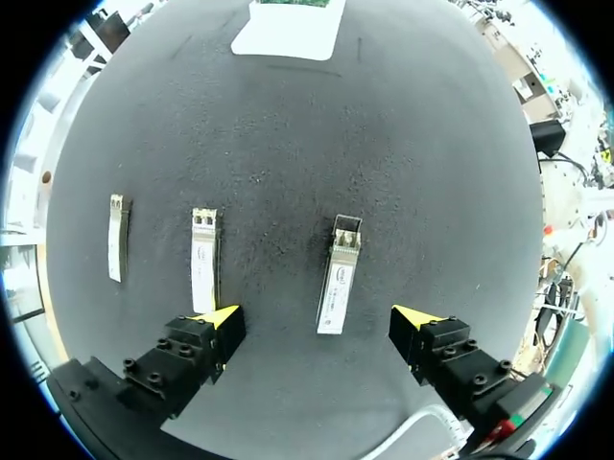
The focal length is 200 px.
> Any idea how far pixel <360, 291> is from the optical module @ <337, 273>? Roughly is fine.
~2 cm
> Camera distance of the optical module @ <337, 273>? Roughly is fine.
~10 cm
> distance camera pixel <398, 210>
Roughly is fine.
~11 cm
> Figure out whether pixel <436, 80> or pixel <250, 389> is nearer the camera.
pixel <250, 389>
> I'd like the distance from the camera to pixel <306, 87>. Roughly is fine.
~11 cm
